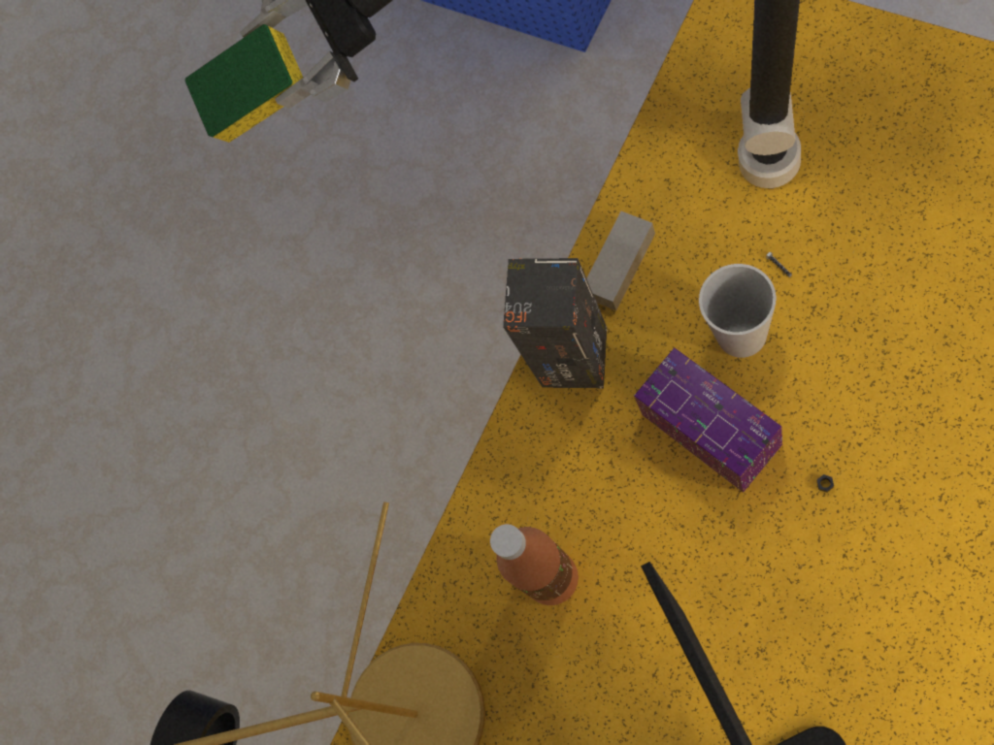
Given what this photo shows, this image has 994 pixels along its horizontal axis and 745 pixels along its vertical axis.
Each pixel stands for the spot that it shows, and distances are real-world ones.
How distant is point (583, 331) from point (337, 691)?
106.9cm

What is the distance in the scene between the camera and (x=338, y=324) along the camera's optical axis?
7.715ft

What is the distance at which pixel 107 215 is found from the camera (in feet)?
8.306

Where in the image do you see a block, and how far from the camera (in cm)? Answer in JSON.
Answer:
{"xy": [619, 259], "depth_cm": 146.4}

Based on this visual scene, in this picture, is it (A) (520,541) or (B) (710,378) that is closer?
(A) (520,541)

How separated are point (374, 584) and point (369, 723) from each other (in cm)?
80.8

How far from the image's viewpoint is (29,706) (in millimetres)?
2261

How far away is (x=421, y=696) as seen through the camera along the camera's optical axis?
1382 millimetres

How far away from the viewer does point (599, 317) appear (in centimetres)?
141.8

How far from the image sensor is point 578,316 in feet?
4.211

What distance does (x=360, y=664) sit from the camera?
2.155m

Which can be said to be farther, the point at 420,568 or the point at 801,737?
the point at 420,568

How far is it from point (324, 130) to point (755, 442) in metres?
1.410

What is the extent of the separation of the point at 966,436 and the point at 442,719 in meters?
0.626

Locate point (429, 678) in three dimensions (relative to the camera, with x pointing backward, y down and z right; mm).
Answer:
(-1386, 328, -72)

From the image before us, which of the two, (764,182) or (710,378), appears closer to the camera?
(710,378)

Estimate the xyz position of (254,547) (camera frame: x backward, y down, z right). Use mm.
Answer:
(-2258, 306, -422)

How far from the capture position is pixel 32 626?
2.306 m

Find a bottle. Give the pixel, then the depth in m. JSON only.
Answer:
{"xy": [534, 564], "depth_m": 1.240}
